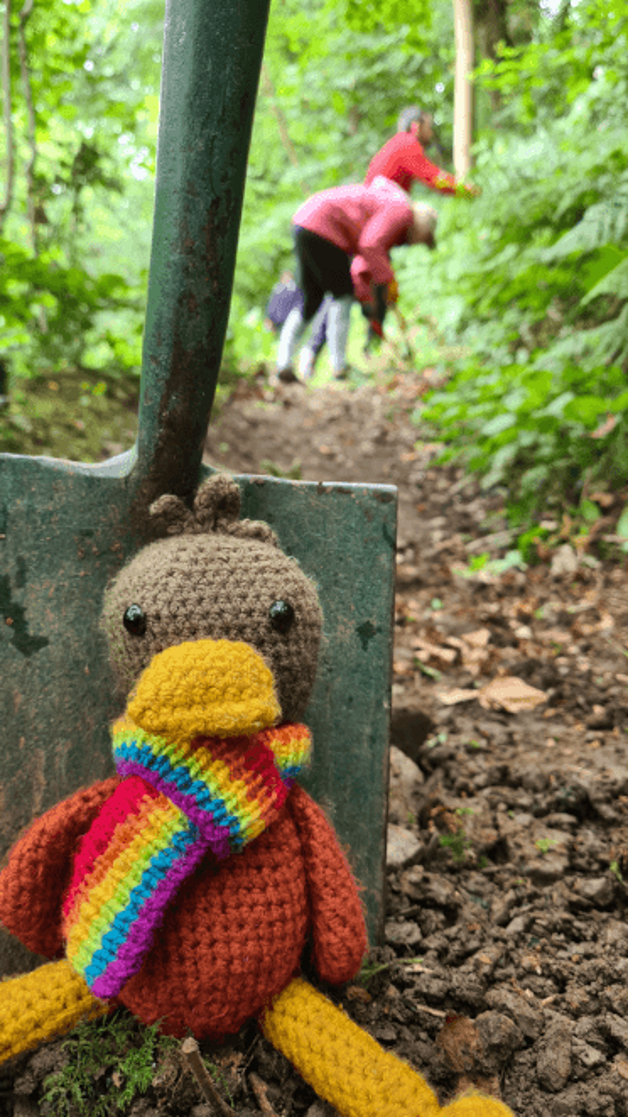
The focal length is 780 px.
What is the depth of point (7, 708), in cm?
163.7
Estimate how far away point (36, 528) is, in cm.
168.7
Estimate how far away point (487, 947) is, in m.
1.768
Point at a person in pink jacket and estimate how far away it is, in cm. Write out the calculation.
Position in the image: (348, 259)
Endpoints: (281, 379), (392, 183)
Apparent size = sqrt((392 - 281)**2 + (379 - 183)**2) = 225 px
Physical size ~ 122.0 cm
Distance = focal length * physical size / apparent size = 780 * 122.0 / 225 = 422.9 cm
